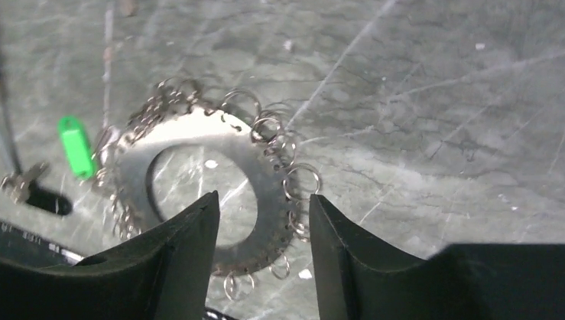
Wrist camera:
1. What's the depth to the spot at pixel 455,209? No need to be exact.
That's 20 cm.
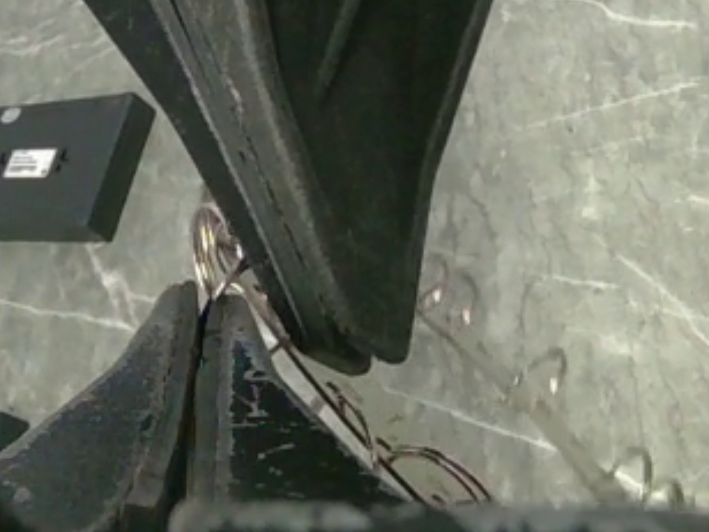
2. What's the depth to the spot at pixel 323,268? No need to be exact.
That's 13 cm.
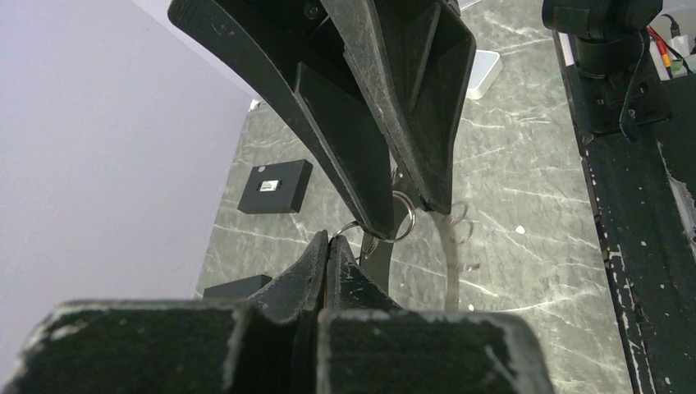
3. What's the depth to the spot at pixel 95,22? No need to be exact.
That's 67 cm.
